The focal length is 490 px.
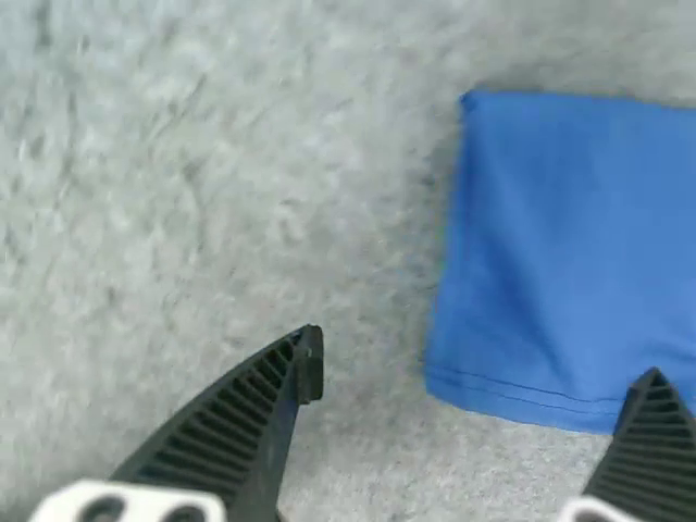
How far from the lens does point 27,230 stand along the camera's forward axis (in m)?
0.238

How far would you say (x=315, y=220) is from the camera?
0.249 m

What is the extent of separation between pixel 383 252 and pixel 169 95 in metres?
0.128

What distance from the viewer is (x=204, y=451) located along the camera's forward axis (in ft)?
0.281

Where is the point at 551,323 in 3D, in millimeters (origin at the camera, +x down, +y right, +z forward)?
(30, 92, 234)

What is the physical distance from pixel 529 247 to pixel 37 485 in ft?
0.948

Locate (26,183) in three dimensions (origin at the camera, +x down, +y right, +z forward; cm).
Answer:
(-3.7, -15.8, 23.3)

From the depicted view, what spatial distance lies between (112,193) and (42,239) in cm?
4.2

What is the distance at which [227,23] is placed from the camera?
0.227m

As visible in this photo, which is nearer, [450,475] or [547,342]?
[547,342]

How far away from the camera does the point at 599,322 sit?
245 millimetres

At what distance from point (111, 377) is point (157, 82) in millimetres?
152

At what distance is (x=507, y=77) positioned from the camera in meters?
0.243

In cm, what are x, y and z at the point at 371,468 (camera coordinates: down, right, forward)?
(11.9, 0.7, 28.4)

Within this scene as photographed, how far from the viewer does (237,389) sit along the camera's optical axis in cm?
10.4

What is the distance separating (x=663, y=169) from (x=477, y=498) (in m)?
0.210

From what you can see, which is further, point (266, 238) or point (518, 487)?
point (518, 487)

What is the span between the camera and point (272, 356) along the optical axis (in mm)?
117

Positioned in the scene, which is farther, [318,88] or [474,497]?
[474,497]

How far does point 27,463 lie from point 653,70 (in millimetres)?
389

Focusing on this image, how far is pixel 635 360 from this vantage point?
25.3 centimetres
